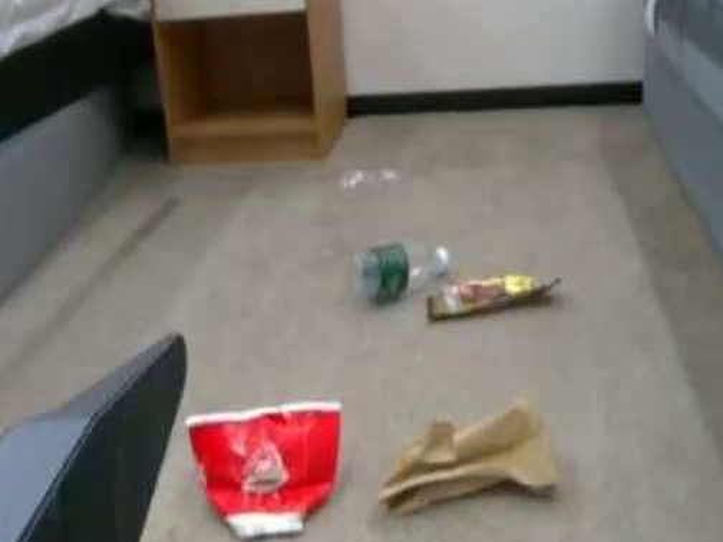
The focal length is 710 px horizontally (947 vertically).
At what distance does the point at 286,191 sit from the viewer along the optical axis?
1601 millimetres

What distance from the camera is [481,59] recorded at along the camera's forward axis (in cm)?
193.6

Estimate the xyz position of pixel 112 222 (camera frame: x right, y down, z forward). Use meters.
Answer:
(-0.527, -0.078, 1.549)

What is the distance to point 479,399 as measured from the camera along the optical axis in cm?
90.2

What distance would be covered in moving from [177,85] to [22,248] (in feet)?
1.93

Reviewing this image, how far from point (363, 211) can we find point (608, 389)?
0.68m

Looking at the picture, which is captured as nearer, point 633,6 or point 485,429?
point 485,429

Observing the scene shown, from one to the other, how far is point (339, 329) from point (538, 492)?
1.357ft

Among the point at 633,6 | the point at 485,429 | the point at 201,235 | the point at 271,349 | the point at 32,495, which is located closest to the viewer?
the point at 32,495

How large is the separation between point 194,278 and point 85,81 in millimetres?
559

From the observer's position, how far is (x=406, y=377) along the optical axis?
0.96 metres

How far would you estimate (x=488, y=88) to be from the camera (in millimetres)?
1956

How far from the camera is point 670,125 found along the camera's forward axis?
1.35m

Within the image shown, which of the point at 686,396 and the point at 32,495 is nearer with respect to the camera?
the point at 32,495

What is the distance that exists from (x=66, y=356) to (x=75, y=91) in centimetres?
63.2

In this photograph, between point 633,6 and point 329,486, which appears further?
point 633,6

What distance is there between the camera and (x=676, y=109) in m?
1.31

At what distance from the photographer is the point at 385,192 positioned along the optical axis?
1.54 m

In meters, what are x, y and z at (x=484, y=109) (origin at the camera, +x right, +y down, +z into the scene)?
(0.349, -0.342, 1.976)

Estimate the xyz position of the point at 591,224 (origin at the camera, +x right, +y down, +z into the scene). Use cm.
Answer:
(43.2, -6.6, 129.4)

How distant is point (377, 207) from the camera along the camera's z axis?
146.7 cm

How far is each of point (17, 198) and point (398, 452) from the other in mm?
875

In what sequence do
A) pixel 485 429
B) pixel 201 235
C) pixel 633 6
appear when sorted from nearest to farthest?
pixel 485 429 < pixel 201 235 < pixel 633 6
